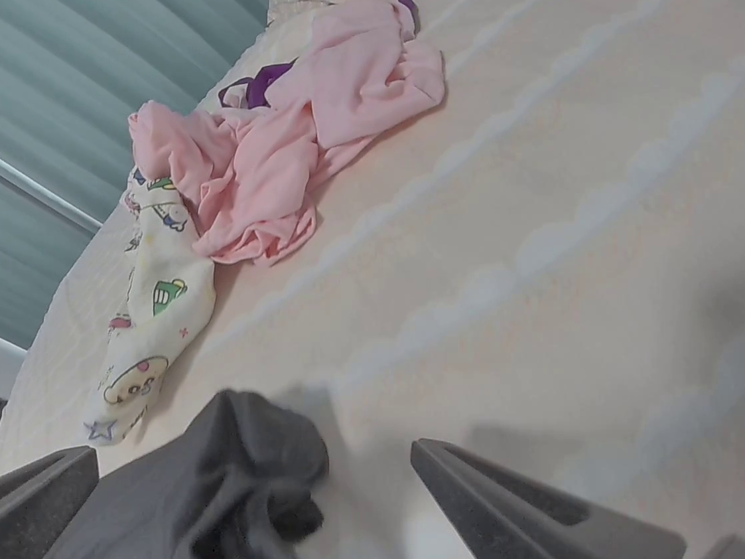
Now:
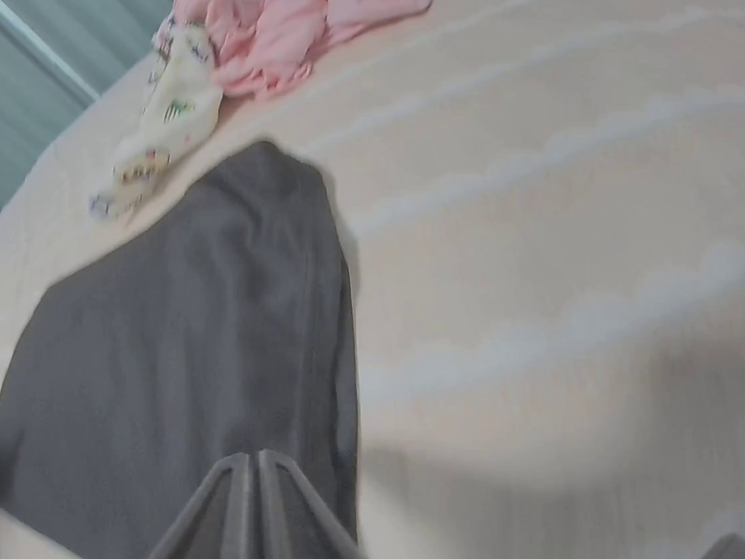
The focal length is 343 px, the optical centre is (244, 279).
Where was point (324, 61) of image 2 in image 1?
[329, 199]
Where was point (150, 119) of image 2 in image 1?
[138, 308]
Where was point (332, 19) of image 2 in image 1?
[325, 140]
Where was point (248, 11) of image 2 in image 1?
[219, 150]
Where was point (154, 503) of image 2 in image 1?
out of view
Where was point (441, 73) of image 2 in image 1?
[513, 221]
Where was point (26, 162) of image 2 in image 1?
[43, 294]
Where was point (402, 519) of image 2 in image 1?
out of view
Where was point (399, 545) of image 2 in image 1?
out of view
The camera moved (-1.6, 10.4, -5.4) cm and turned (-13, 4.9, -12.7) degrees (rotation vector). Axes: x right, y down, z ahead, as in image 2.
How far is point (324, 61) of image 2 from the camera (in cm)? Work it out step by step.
In image 1: (329, 199)
Lens distortion: too large to triangulate
Depth ≈ 27.7 cm
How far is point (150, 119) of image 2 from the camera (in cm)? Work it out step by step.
In image 1: (138, 308)
Lens distortion: too large to triangulate
Depth ≈ 34.2 cm
